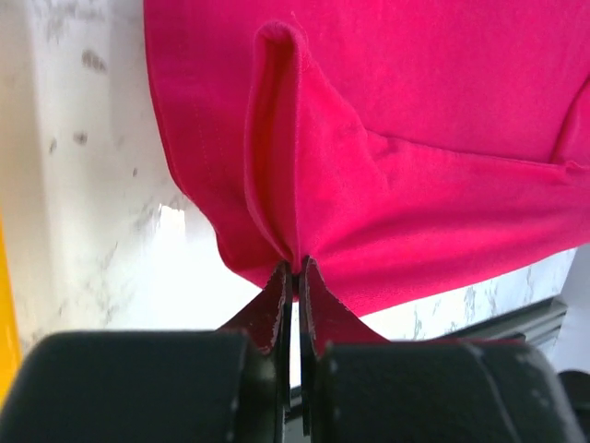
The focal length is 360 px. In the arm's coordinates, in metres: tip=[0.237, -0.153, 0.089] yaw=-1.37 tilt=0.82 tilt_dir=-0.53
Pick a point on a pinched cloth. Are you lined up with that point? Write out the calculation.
Pinched cloth: at (295, 249)
Going straight down, the gripper lands at: (239, 234)
Offset right in the image ≈ 0.003 m
Offset up in the image ≈ 0.005 m, ignoring height (the point only appears below the landing spot because of the viewpoint)
Image right, in the arm's axes = (cos(yaw), sin(yaw)) = (cos(-1.37), sin(-1.37)) = (0.199, -0.980)
Image up, in the arm's axes = (-sin(yaw), cos(yaw)) = (0.980, 0.199)
Move = offset right × image right + offset up × image up = 0.003 × (0.199, -0.980) + 0.005 × (0.980, 0.199) = (0.005, -0.002) m
New position = tip + move = (0.237, -0.153) + (0.005, -0.002) = (0.242, -0.155) m
Distance to move = √(0.005² + (-0.002)²) = 0.005 m
Lined up (within 0.02 m)? 0.005 < 0.02, so yes
